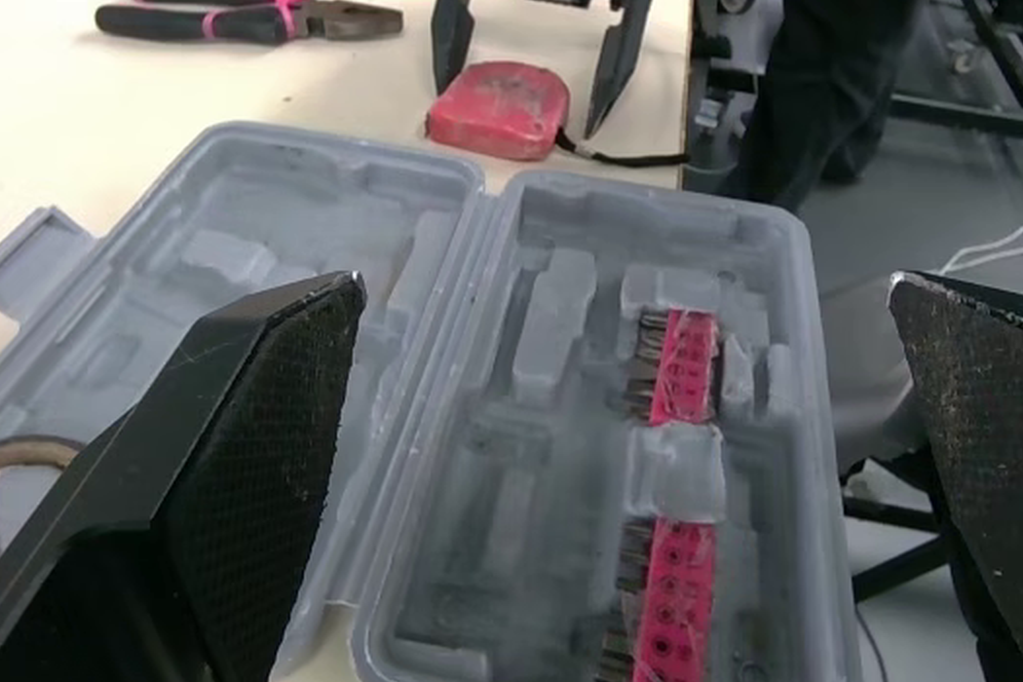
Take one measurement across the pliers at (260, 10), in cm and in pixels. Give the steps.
Real size: about 15.1 cm
Edge pixels: (102, 7), (400, 13)
Size in the image = sqrt((400 - 102)^2 + (13 - 7)^2) = 298 px
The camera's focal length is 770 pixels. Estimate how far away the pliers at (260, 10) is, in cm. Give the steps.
Depth = focal length * real size / size in the image = 770 * 15.1 / 298 = 39.0 cm
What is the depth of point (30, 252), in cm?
24.6
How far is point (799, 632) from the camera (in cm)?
20.1
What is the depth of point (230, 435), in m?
0.063
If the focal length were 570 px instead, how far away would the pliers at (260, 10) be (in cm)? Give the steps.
Depth = focal length * real size / size in the image = 570 * 15.1 / 298 = 28.9 cm
